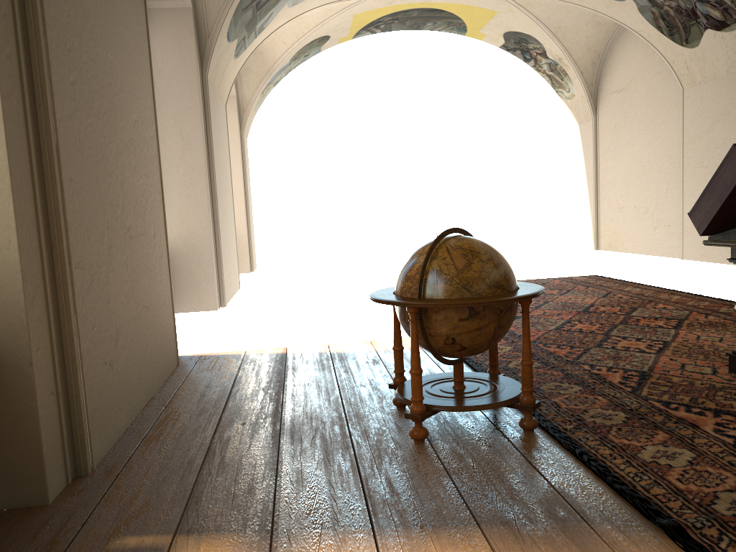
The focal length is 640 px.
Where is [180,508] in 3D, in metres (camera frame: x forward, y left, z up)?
(3.56, 1.05, -1.23)

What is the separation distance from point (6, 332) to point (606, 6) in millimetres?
16250

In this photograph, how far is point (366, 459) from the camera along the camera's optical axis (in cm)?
413

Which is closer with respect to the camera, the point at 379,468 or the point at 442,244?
the point at 379,468

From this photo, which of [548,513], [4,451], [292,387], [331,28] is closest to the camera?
[548,513]

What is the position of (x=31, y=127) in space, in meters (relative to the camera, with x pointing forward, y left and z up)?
(3.82, 2.01, 0.97)

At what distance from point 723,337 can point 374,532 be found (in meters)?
5.44

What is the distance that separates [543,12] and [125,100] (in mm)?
15428

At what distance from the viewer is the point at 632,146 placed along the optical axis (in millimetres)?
18320

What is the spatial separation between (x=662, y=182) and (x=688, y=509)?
51.2ft

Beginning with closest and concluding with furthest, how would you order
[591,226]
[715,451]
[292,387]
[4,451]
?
1. [4,451]
2. [715,451]
3. [292,387]
4. [591,226]

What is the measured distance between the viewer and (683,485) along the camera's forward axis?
3431 mm

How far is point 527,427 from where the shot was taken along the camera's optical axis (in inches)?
174

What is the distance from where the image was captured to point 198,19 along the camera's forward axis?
11.1 metres

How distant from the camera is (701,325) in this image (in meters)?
7.66

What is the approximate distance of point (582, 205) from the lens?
2154cm

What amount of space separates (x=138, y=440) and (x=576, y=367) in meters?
3.92

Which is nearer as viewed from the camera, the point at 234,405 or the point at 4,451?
the point at 4,451

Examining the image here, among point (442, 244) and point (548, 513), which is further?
point (442, 244)

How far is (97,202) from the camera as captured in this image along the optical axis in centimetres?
468

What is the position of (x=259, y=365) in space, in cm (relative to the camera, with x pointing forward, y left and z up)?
(696, 118, -84)

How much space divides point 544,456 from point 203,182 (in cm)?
875

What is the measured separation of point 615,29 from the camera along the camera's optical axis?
18469 mm
